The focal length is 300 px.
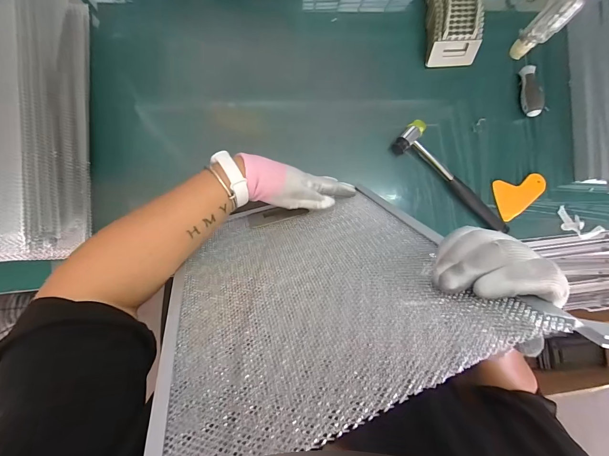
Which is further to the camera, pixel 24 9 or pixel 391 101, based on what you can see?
pixel 391 101

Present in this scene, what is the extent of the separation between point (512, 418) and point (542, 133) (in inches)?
22.94

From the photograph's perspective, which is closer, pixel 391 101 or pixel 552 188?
pixel 552 188

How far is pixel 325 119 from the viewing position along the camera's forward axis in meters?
0.819

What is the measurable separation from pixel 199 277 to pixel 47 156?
232 millimetres

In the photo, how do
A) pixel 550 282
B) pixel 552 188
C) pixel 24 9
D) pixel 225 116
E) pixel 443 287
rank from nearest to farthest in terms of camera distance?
1. pixel 550 282
2. pixel 443 287
3. pixel 24 9
4. pixel 552 188
5. pixel 225 116

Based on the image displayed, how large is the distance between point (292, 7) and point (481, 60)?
0.473m

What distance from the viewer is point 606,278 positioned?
0.740 meters

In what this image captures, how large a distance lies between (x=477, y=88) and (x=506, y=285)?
2.427 ft

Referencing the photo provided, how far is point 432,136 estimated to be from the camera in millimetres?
913

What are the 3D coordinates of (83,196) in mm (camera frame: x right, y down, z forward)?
(-300, -43, 411)

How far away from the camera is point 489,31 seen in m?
0.711

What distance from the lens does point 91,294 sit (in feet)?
0.894

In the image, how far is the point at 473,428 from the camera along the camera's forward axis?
0.837 ft

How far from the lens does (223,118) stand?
0.768 meters

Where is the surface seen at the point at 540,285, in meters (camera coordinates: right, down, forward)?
(0.154, 0.038, 0.197)

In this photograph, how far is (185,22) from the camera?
1.979ft

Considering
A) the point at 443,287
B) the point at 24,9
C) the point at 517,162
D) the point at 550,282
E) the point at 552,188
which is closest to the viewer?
the point at 550,282

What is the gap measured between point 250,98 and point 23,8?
18.37 inches

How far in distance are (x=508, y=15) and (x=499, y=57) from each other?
79mm

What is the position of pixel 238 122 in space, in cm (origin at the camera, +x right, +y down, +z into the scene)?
(-17.1, -27.5, 78.7)

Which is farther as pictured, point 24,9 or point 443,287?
point 24,9

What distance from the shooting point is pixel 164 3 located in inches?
22.10
